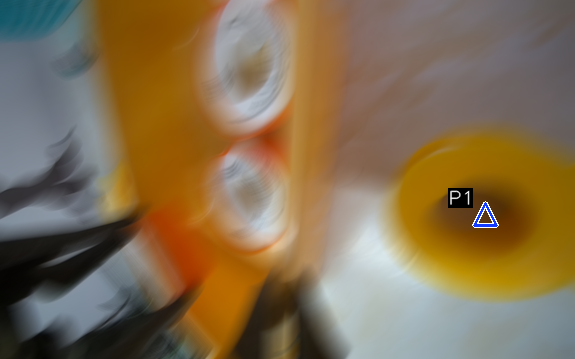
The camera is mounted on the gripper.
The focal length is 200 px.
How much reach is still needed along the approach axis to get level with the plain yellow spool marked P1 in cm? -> Approx. 1.2cm.
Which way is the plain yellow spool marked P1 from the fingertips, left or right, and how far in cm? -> That's 9.2cm right.
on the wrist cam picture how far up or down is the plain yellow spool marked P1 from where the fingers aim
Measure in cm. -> 3.2cm up.
